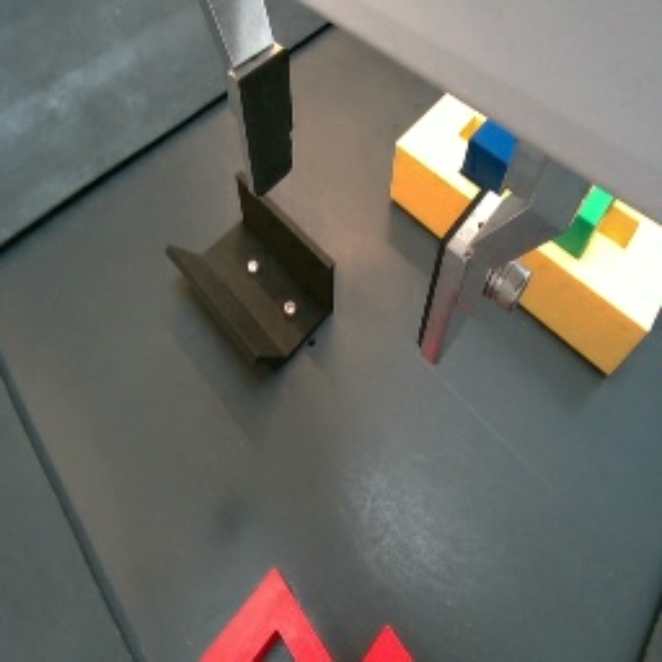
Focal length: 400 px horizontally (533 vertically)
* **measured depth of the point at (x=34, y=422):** 12.5in
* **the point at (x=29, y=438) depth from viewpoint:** 12.2in
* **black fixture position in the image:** (x=254, y=293)
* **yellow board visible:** yes
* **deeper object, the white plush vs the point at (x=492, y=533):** can't see any white plush
